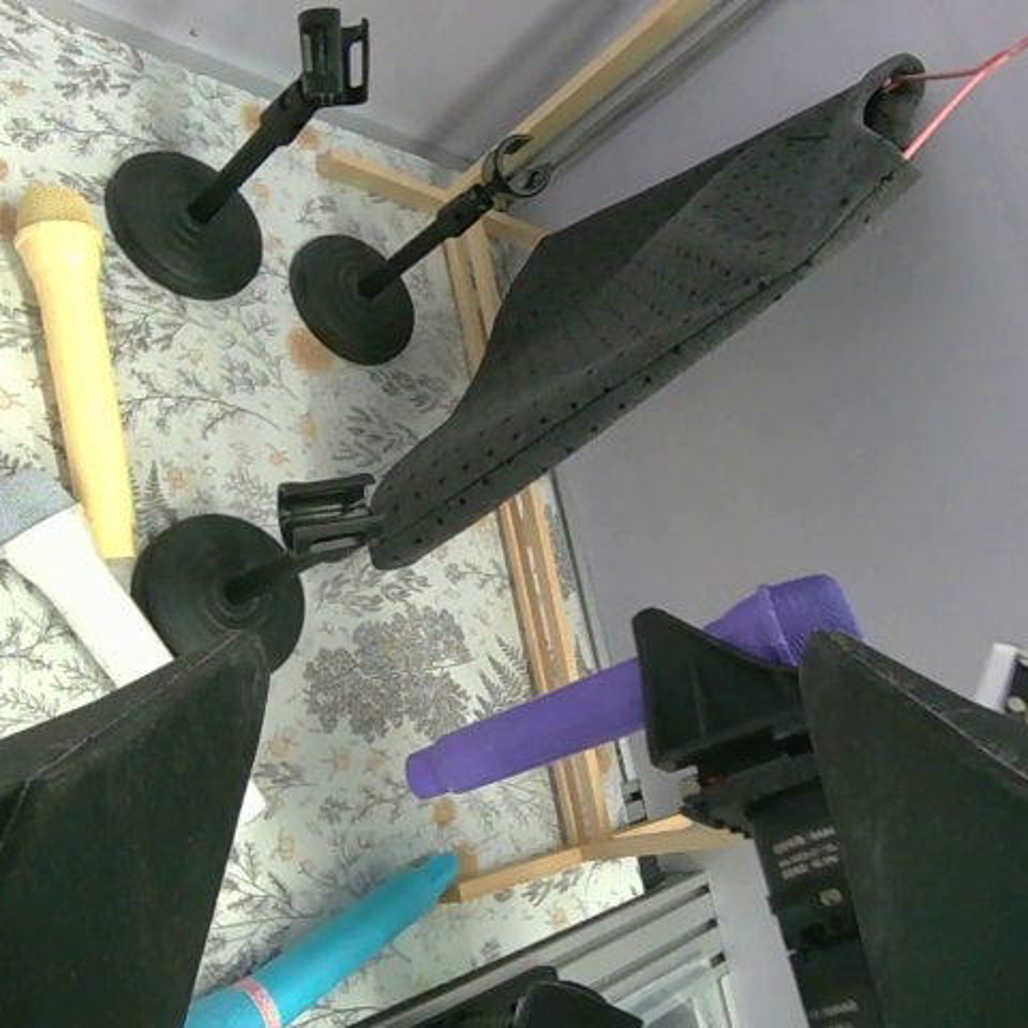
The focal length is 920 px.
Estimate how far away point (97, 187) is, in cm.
62.5
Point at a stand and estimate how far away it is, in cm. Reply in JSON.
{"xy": [178, 213], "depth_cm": 64.2}
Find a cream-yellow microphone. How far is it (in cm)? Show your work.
Location: (58, 236)
Endpoints: (45, 184), (132, 555)
Span in the image = sqrt((132 - 45)**2 + (555 - 184)**2) = 381 px
Actual span ~ 23.2 cm
Depth = focal length * actual span / span in the image = 920 * 23.2 / 381 = 56.0 cm
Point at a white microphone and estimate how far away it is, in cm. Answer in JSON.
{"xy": [28, 508], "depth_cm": 48.3}
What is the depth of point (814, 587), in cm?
40.5
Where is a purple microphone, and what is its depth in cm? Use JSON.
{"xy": [583, 716], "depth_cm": 43.3}
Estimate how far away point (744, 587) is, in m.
0.792
